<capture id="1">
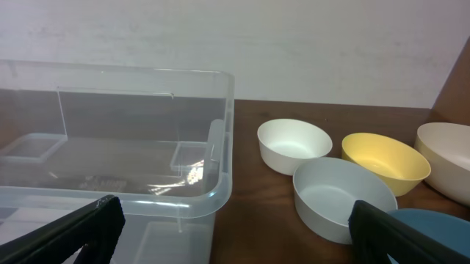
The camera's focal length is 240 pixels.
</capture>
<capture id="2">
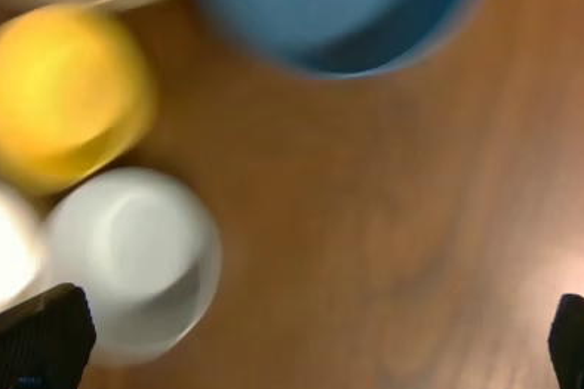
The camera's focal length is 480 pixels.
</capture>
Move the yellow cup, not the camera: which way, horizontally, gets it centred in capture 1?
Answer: Left.
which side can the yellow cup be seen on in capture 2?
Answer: Left.
